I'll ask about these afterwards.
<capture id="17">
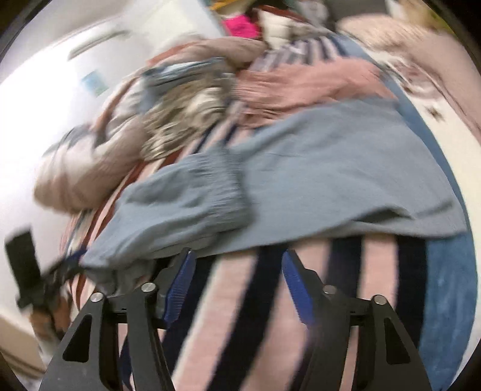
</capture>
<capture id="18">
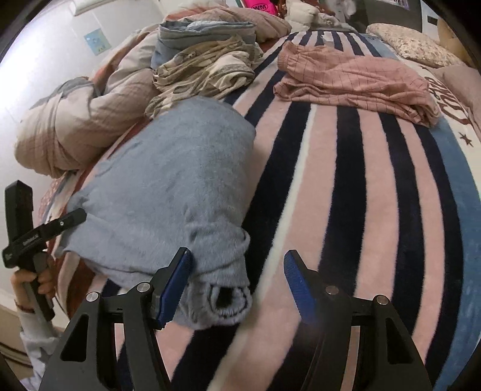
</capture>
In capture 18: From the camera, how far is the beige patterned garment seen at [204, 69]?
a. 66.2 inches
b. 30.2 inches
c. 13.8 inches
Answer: c
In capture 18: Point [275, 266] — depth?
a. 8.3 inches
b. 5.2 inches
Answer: b
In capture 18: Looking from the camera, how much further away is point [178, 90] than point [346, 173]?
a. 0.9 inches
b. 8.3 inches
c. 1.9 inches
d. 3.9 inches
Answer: b
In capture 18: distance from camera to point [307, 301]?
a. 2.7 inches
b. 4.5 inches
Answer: a
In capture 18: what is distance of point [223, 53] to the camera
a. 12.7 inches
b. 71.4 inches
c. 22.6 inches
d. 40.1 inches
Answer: a
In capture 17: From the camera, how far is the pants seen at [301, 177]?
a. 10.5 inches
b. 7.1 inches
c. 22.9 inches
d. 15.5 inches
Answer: b
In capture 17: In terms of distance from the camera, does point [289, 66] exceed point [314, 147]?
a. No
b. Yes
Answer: b
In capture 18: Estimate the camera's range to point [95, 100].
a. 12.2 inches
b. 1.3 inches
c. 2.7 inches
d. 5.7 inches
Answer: a
